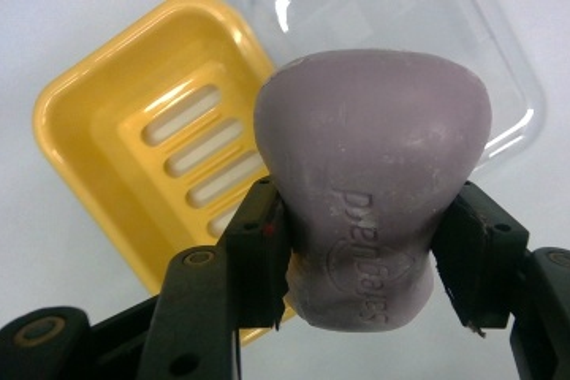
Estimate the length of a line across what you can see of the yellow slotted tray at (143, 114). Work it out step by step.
Real span ≈ 9.1 cm
Opposite edges: (84, 203), (268, 61)
Span in pixels = sqrt((268 - 84)^2 + (203 - 61)^2) = 232 px
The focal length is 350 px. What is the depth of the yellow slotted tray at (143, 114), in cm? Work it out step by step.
Depth = focal length * real span / span in pixels = 350 * 9.1 / 232 = 13.7 cm
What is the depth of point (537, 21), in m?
0.158
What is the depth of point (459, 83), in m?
0.071
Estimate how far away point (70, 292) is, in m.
0.176
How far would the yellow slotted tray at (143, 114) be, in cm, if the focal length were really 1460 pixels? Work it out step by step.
Depth = focal length * real span / span in pixels = 1460 * 9.1 / 232 = 57.3 cm
